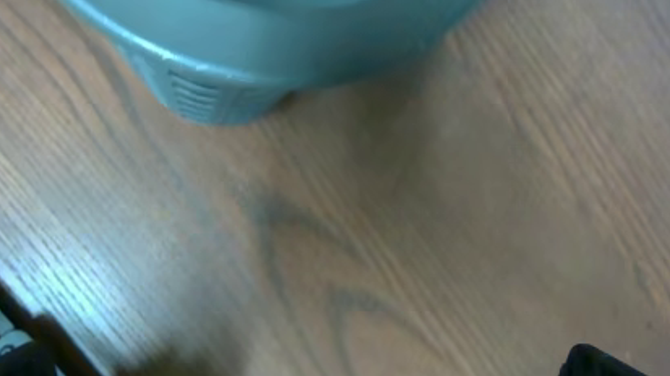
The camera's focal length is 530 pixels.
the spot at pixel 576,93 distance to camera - 49.3 cm
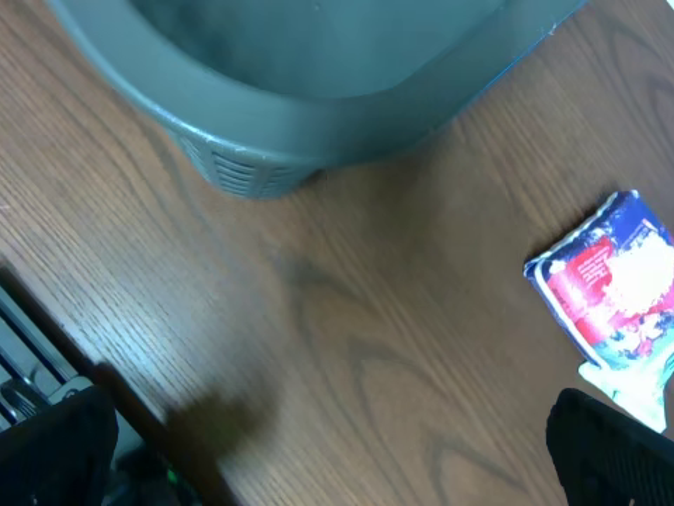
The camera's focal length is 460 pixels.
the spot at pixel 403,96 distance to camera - 15.0 cm
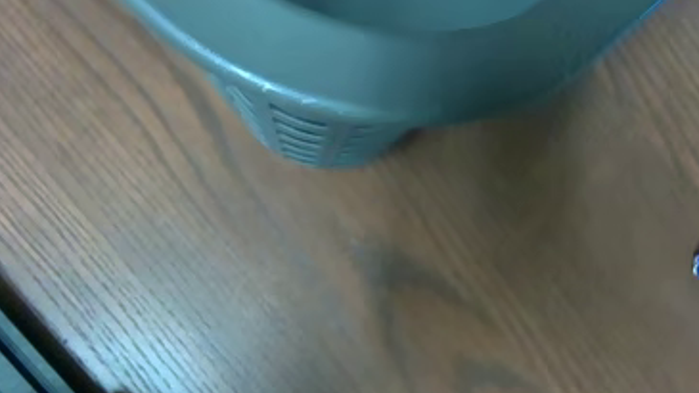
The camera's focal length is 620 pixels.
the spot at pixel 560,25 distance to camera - 14.9 cm
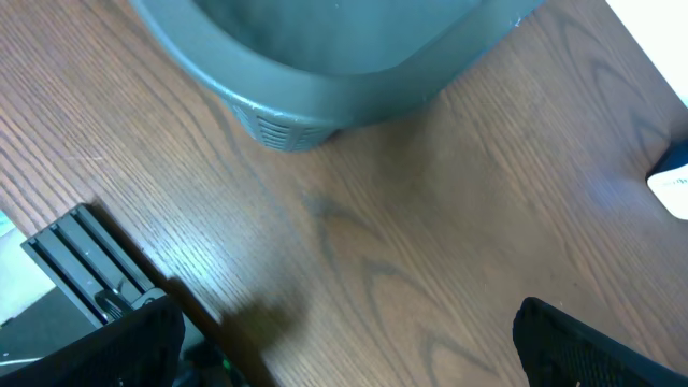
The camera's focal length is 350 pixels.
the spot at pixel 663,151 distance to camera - 53.0 cm
